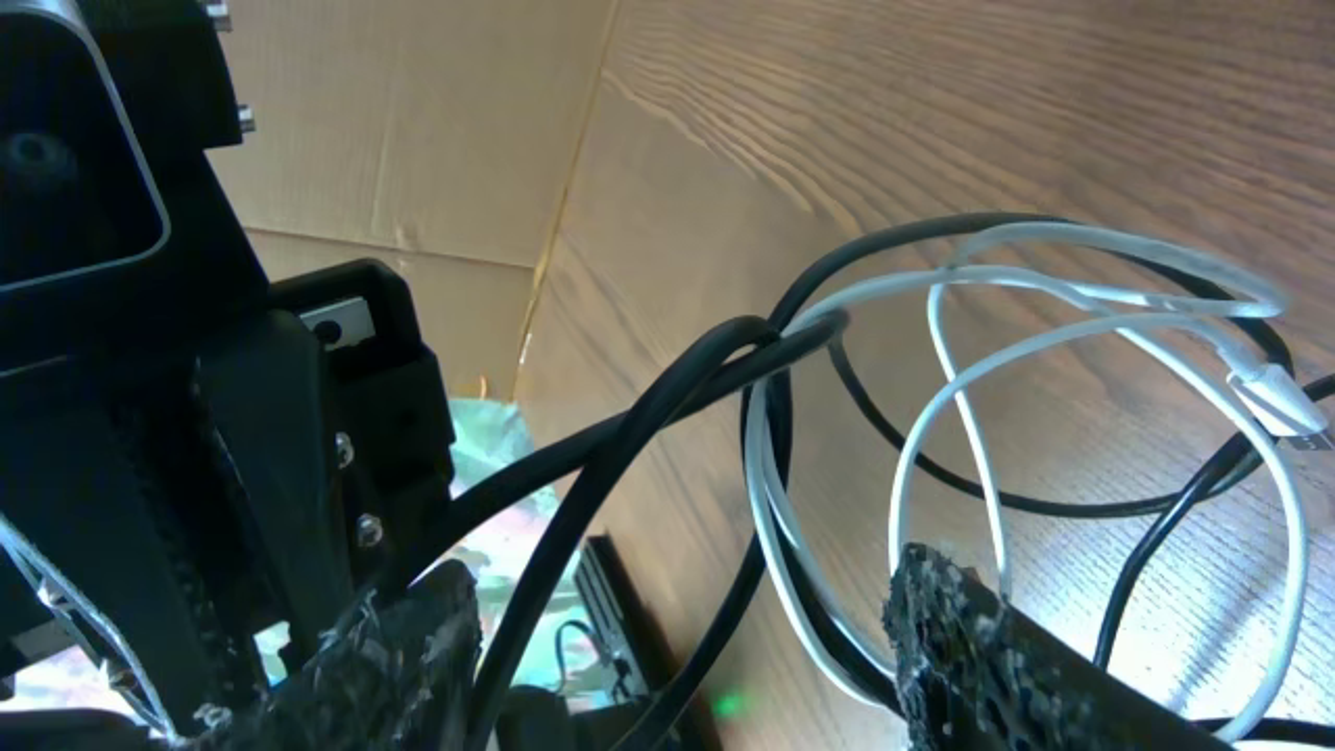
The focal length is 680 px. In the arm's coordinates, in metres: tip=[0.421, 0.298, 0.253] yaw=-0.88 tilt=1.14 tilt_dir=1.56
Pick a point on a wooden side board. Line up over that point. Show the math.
Wooden side board: pixel (808, 122)
Going straight down, the gripper lands at: (1326, 560)
Error right in the picture ≈ -0.227 m
Error up in the picture ≈ 0.279 m
Picture right, in the arm's axes = (cos(yaw), sin(yaw)) = (cos(-0.88), sin(-0.88)) = (0.637, -0.771)
Picture up, in the arm's axes = (-sin(yaw), cos(yaw)) = (0.771, 0.637)
Move = error right · picture right + error up · picture up = -0.227 · (0.637, -0.771) + 0.279 · (0.771, 0.637) = (0.071, 0.353) m
Goal = tip + move = (0.421, 0.298) + (0.071, 0.353) = (0.492, 0.651) m
Distance to move = √(0.071² + 0.353²) = 0.360 m
Lined up before moving (within 0.02 m)? 0.360 ≥ 0.02, so no
